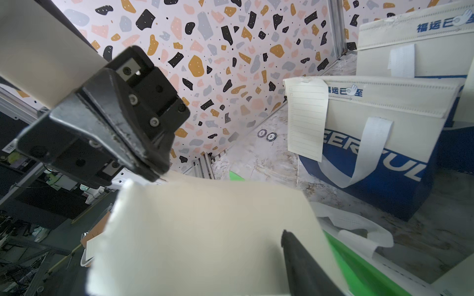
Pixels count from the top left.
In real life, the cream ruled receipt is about 13.6 cm long.
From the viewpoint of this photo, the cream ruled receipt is 26.9 cm away.
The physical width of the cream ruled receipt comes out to 6.6 cm.
